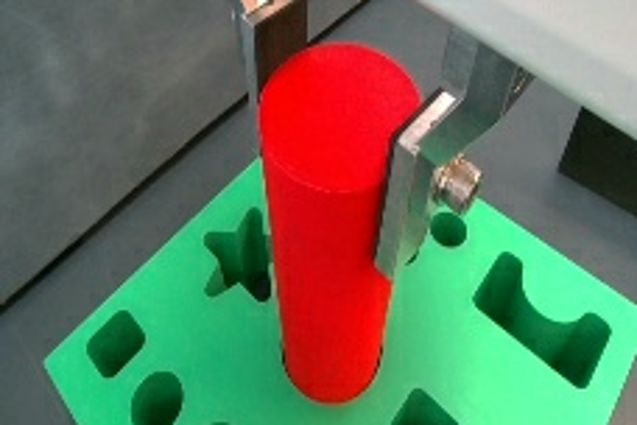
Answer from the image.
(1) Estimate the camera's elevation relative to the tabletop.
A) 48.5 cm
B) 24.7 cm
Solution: B) 24.7 cm
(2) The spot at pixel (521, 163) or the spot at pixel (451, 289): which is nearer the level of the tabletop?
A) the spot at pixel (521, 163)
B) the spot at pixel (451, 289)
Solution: A) the spot at pixel (521, 163)
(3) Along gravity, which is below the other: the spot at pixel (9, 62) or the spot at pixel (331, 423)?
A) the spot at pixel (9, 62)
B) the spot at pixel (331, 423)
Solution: B) the spot at pixel (331, 423)
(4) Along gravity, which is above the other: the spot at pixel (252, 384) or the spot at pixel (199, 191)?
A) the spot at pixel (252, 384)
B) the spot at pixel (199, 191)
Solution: A) the spot at pixel (252, 384)
